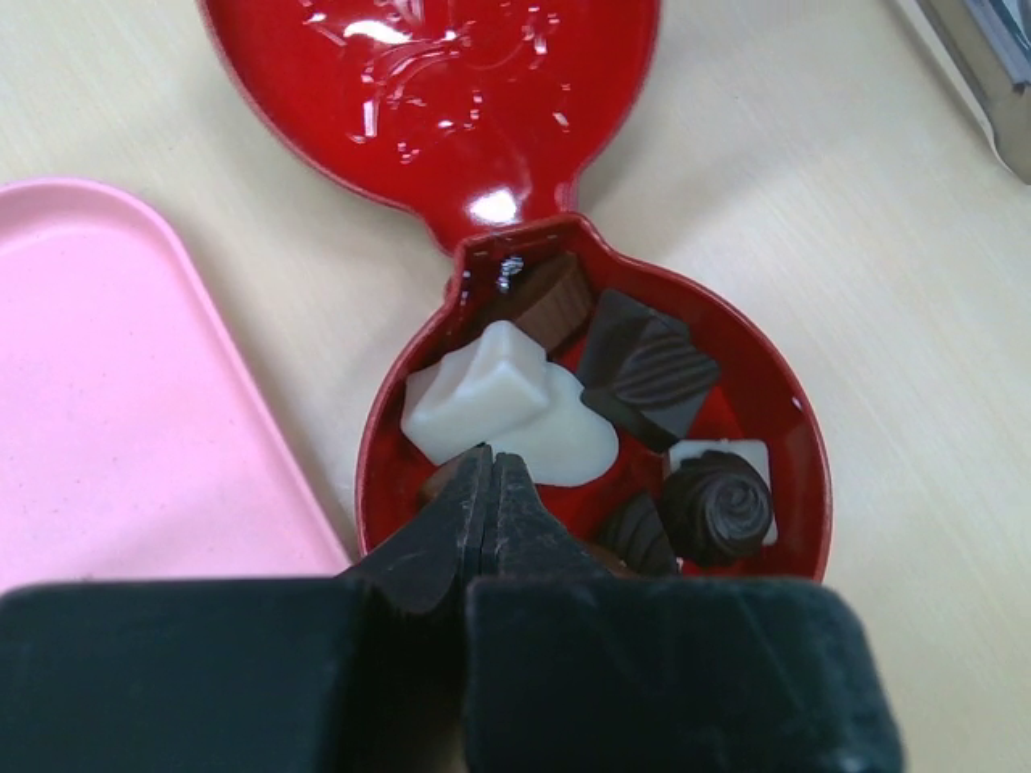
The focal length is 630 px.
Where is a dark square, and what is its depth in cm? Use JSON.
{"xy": [645, 376], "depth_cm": 14.8}
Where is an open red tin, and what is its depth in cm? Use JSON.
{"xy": [809, 485], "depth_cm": 15.1}
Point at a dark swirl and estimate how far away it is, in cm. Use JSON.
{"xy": [720, 504], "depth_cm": 14.5}
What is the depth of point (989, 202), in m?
0.211
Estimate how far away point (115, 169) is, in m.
0.172
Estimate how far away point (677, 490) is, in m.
0.151
